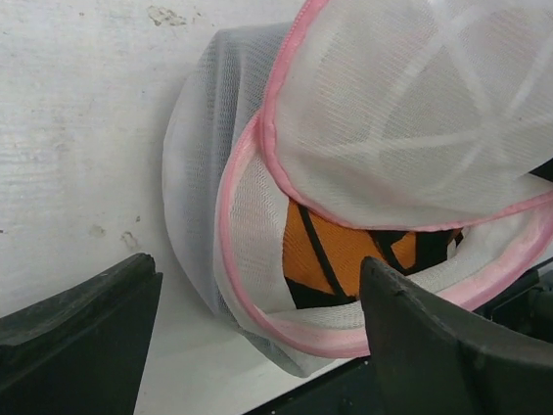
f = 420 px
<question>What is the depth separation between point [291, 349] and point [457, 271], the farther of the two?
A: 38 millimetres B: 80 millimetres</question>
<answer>A</answer>
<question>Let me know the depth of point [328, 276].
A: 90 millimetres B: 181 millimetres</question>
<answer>B</answer>
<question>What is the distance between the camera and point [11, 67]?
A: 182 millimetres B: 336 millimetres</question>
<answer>A</answer>
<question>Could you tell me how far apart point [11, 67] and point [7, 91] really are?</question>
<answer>11 millimetres</answer>
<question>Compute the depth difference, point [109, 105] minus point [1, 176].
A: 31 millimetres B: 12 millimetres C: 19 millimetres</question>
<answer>A</answer>
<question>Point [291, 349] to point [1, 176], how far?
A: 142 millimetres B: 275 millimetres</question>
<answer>A</answer>
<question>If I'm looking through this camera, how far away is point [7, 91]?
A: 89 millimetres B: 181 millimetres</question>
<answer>B</answer>
